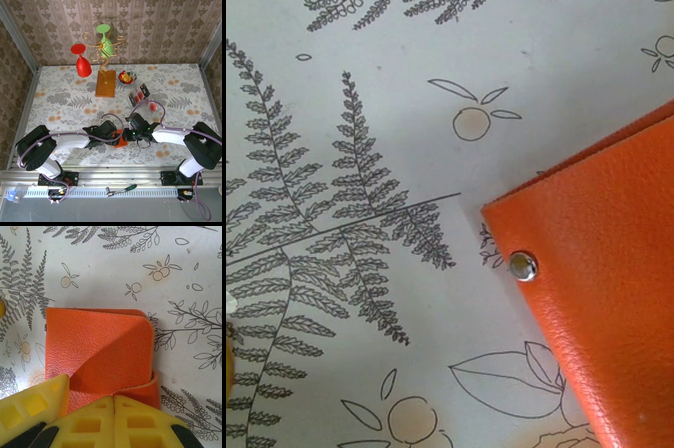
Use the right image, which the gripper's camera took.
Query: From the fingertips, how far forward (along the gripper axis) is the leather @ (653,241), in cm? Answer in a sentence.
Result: The leather @ (653,241) is 0.9cm ahead.
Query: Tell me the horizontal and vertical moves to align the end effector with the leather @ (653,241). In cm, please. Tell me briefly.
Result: Roughly 4.0cm right and 2.1cm up.
